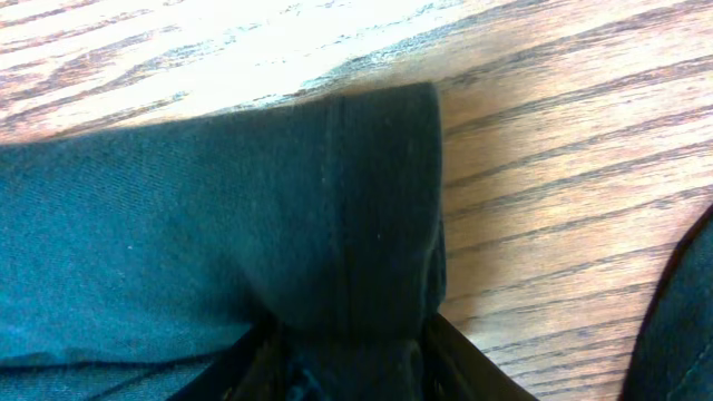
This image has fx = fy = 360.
Operator: tool tip to the fabric located at (192, 227), in tool frame
(Unit: centimetres) Round it. Answer in a sentence.
Robot: 4cm left, 3cm up and 0cm forward to get there.
